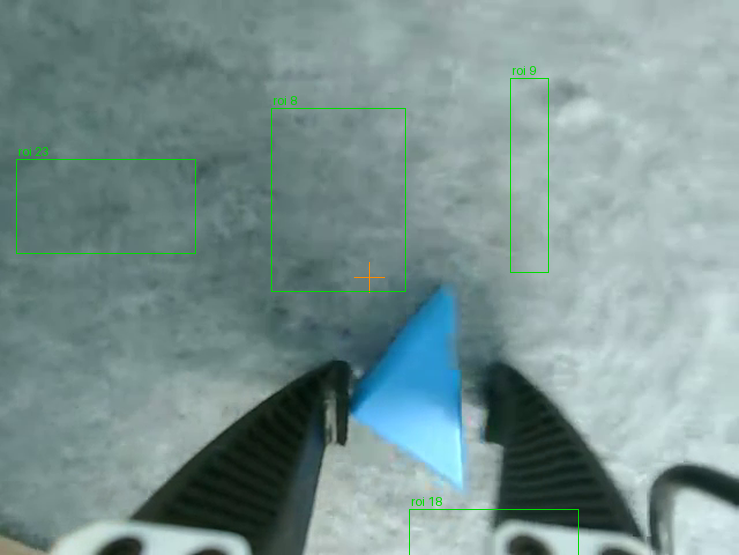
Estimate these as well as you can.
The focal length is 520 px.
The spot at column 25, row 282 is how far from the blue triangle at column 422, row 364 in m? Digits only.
0.085
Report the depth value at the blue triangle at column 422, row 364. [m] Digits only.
0.110
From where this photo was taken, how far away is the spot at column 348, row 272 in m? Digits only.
0.110
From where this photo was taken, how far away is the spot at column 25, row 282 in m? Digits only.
0.110
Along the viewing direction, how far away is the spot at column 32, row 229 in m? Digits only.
0.107
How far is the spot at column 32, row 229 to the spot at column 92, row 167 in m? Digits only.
0.019
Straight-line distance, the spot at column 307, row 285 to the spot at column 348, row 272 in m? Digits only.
0.009
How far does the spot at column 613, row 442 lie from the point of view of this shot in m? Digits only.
0.120
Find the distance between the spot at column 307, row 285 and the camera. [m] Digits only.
0.110
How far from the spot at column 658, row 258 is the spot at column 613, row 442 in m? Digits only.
0.043
